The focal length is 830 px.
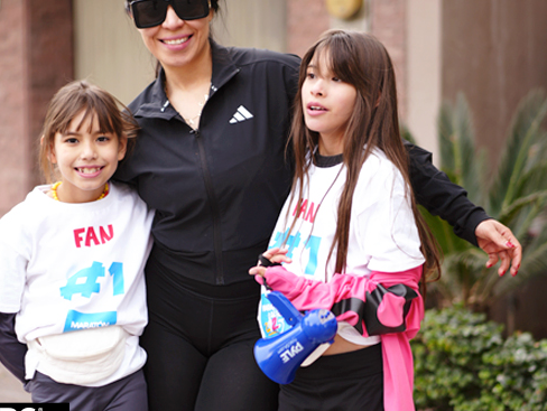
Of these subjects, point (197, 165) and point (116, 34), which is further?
point (116, 34)

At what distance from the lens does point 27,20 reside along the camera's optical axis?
693 cm

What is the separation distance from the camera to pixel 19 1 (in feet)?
22.8

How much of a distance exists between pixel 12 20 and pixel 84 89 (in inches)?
196

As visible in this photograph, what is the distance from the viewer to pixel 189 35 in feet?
8.13

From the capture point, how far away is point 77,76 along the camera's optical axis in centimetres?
735

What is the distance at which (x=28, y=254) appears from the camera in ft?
7.90

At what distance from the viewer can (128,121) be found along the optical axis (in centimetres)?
251

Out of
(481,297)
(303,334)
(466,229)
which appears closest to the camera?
(303,334)

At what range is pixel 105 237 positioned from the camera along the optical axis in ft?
8.15

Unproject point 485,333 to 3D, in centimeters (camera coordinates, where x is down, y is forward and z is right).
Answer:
(63, 414, 105)

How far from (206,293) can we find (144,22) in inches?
32.5

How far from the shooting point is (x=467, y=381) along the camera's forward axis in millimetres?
4078

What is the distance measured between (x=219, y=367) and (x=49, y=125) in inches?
34.7

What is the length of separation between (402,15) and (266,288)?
11.2ft

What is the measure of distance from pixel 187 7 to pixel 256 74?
29 cm

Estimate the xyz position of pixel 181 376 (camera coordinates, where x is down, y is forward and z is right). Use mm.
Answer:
(508, 2470, -274)

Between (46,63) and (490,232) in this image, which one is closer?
(490,232)

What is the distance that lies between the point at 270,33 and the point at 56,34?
2.11 meters

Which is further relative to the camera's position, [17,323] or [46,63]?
[46,63]

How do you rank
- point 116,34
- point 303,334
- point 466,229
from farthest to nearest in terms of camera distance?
1. point 116,34
2. point 466,229
3. point 303,334

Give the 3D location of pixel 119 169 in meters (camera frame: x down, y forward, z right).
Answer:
(-0.11, 2.54, -0.48)

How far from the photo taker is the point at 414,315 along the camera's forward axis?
2.21m
